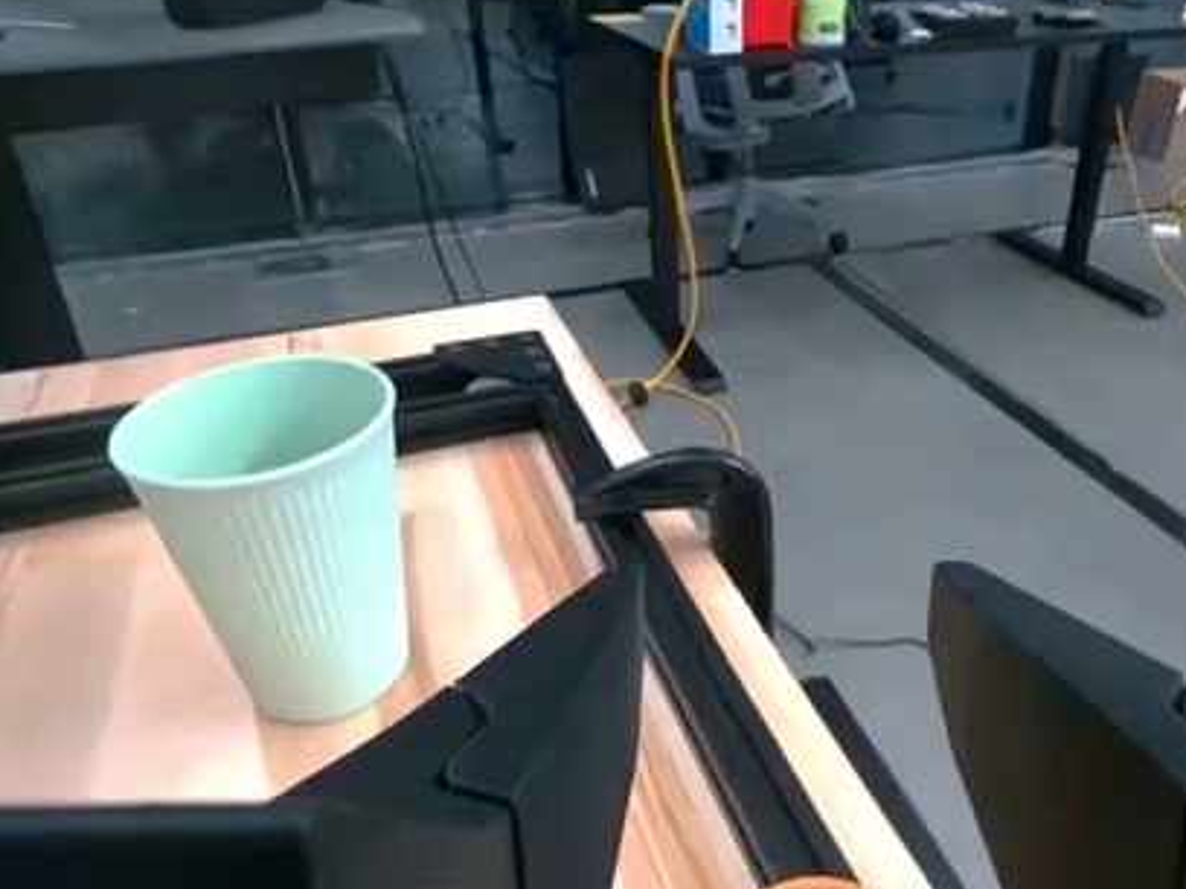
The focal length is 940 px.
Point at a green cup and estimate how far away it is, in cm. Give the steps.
Pixel: (251, 431)
Edges: (220, 369), (398, 672)
Size in the image = sqrt((398 - 220)^2 + (672 - 369)^2) = 351 px
Real size: about 11.9 cm
Depth = focal length * real size / size in the image = 940 * 11.9 / 351 = 31.9 cm
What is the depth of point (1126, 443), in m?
2.122
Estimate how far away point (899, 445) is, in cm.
211.9
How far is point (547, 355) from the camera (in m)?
0.514
